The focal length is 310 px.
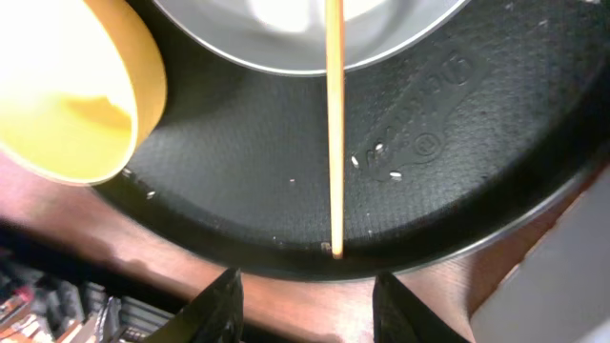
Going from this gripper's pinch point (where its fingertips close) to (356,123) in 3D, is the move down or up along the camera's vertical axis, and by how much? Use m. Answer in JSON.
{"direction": "up", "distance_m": 0.062}

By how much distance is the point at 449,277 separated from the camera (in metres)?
0.22

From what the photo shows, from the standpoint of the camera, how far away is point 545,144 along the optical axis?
15.7cm

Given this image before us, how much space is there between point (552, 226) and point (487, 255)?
0.135 ft

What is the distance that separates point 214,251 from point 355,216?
115 millimetres

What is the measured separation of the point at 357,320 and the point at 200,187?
176 millimetres

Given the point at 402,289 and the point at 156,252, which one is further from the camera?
the point at 156,252

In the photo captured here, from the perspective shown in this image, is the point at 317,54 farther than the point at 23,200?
No

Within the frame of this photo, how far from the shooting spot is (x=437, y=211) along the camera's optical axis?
193 mm

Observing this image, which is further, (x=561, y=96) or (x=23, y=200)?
(x=23, y=200)

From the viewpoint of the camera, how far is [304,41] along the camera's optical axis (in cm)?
15.8

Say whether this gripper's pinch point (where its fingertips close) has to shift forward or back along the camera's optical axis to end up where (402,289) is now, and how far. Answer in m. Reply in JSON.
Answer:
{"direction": "back", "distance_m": 0.018}

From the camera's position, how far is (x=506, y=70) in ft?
0.48

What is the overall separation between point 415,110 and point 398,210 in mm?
66

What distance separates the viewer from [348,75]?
0.17 metres

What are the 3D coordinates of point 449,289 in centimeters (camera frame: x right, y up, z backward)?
(10.9, -8.8, -22.8)

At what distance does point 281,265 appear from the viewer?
23.3 cm

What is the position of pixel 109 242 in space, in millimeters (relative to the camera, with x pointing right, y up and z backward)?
(-189, -70, -300)

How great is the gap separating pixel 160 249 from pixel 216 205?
9.5 centimetres

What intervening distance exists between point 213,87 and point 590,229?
0.22 meters

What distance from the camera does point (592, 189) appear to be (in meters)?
0.17

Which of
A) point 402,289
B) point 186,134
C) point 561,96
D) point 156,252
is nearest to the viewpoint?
point 402,289

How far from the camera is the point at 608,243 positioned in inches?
5.89

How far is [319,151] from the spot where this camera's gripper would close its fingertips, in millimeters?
110

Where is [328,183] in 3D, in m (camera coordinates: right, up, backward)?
(0.017, -0.008, -0.203)

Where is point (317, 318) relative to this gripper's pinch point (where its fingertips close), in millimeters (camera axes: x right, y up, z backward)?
(14, -100, -185)

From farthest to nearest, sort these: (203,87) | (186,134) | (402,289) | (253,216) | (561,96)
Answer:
(253,216) → (186,134) → (203,87) → (561,96) → (402,289)
